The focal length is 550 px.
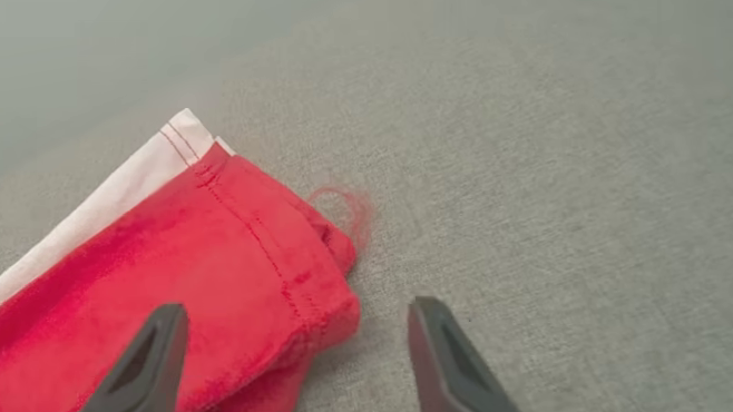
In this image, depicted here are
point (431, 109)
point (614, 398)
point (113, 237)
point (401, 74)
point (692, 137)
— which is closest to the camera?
point (614, 398)

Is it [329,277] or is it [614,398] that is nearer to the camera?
[614,398]

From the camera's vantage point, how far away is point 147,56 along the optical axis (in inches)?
24.80

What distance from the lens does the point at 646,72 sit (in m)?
0.208

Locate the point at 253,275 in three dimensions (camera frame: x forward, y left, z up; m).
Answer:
(0.165, 0.035, -0.021)

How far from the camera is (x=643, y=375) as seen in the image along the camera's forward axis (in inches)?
5.47

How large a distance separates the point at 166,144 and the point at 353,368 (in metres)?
0.124

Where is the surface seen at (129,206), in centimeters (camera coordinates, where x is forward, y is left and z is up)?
(21.7, 9.7, 0.0)

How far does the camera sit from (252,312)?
0.152 metres

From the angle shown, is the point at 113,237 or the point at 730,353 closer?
the point at 730,353

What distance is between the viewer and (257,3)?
62.3 centimetres

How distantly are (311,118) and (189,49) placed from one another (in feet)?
1.458

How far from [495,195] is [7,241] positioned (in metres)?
0.257

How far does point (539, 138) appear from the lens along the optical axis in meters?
0.201

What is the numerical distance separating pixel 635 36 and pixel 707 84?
3.7cm

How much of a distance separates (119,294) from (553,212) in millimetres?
151

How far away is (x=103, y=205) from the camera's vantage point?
0.701ft

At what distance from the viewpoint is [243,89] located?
30.2cm

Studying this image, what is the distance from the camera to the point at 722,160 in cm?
17.4

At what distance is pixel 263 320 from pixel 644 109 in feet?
0.465

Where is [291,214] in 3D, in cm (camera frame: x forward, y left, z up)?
(18.6, 2.6, -0.3)

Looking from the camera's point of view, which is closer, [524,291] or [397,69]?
[524,291]

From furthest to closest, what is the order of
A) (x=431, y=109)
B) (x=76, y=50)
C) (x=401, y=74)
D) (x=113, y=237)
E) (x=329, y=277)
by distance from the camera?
(x=76, y=50) > (x=401, y=74) > (x=431, y=109) > (x=113, y=237) > (x=329, y=277)
